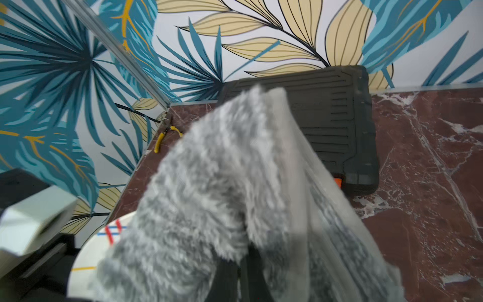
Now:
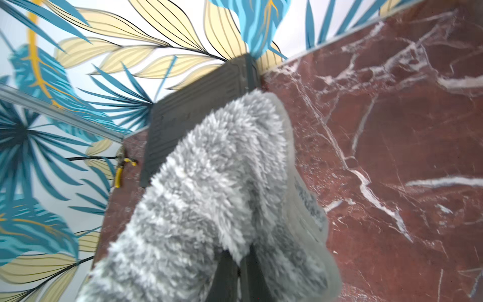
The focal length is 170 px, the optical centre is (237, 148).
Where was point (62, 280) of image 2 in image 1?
[73, 226]
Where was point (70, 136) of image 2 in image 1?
[125, 82]
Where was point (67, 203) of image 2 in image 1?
[101, 149]
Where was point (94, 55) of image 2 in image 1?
[198, 9]
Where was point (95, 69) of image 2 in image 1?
[188, 25]
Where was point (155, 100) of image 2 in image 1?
[225, 79]
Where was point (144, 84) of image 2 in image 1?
[227, 58]
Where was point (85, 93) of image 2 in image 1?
[161, 45]
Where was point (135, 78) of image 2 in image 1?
[222, 48]
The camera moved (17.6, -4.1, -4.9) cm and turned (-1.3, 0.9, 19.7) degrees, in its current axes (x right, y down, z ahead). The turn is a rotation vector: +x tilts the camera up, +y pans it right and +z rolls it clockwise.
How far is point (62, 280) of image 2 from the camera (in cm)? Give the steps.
In image 1: (73, 226)
Lens distortion: small, but non-square pixels can throw off triangulation
Depth by eye ≈ 55.4 cm
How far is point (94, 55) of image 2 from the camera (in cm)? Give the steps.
In image 1: (198, 9)
Lens distortion: small, but non-square pixels can throw off triangulation
Depth by eye ≈ 45.3 cm
